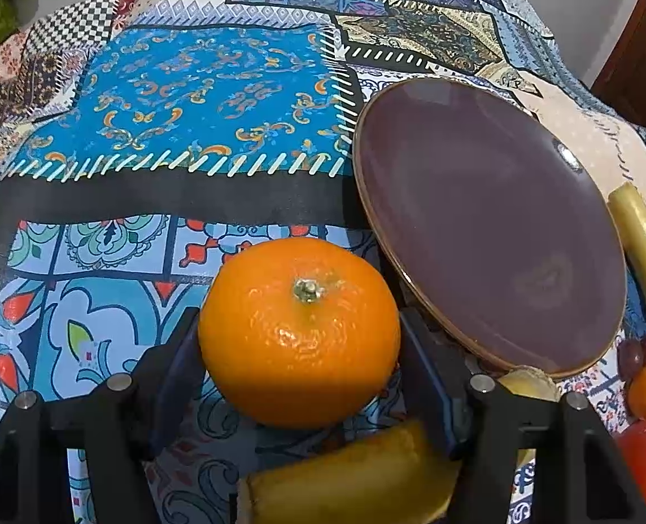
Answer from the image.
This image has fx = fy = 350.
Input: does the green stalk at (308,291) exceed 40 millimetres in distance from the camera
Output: yes
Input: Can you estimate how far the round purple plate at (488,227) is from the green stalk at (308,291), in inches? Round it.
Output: 5 inches
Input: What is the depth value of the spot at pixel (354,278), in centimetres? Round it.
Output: 10 centimetres
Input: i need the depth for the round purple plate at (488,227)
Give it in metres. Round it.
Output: 0.17 metres
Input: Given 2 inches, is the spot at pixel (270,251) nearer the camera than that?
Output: no
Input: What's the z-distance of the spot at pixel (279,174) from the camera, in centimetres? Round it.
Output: 17 centimetres
